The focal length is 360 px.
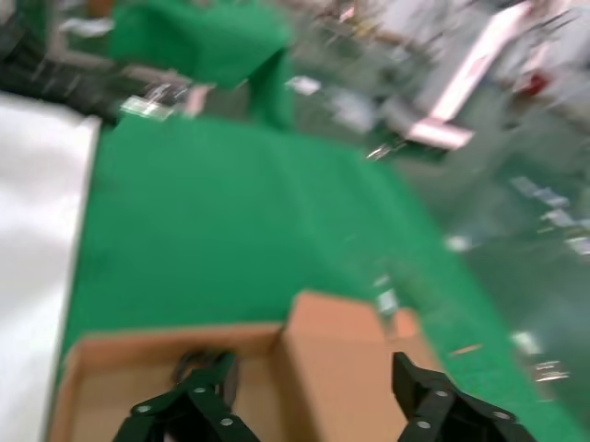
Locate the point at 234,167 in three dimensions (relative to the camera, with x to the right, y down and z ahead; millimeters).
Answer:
(-104, -94, 601)

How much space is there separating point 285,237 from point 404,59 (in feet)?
16.87

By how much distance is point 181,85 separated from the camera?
75.43 inches

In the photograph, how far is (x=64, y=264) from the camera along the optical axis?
364 millimetres

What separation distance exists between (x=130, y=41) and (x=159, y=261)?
1.05m

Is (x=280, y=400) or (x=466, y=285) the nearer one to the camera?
(x=280, y=400)

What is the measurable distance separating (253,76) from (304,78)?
190.7cm

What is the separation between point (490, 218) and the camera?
253.1 cm

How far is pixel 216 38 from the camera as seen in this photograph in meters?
1.18

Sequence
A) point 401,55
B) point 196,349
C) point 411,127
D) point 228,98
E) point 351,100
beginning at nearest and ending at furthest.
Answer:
point 196,349, point 228,98, point 411,127, point 351,100, point 401,55

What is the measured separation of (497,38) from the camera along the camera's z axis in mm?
2282

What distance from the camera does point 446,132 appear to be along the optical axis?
2.77 meters

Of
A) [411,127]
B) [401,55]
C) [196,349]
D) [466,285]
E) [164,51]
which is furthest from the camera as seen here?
[401,55]

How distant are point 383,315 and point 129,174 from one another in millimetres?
396

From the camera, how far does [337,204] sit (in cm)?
63.6

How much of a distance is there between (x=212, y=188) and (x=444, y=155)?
2952 mm

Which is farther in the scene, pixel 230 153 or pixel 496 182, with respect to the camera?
pixel 496 182

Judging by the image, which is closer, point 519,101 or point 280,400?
point 280,400

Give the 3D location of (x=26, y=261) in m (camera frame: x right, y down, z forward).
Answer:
(-0.265, 0.038, 0.349)

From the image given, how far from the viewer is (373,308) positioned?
0.47 m

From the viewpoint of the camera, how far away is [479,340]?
0.52 metres

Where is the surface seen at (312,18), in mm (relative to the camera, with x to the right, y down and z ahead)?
(198, -2699, 4725)

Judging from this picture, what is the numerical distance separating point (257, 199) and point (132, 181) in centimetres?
18.1
